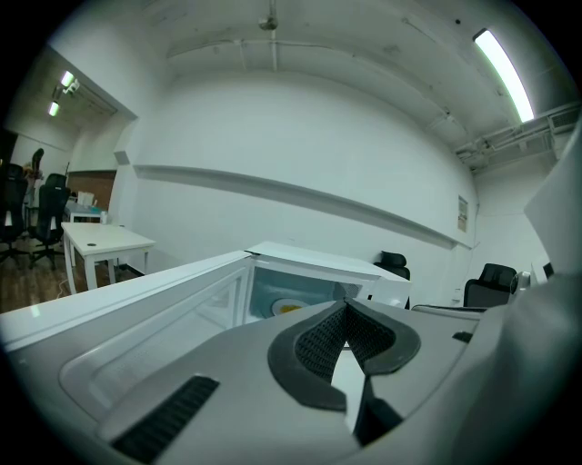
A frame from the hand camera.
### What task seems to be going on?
Possibly reaching into an open white appliance

### How far does the camera sit from the surface at [347, 160]? Measure in meters.
1.28

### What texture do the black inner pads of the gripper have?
A bumpy, grid-like texture

### Which has more distance from the camera: the surface at [408, 289] or the surface at [228, 198]?
surface at [228, 198]

### I'm trying to tell which is farther from the camera, the surface at [302, 170] or the plate at [289, 307].
surface at [302, 170]

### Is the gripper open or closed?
The gripper looks closed, with its fingertips together.

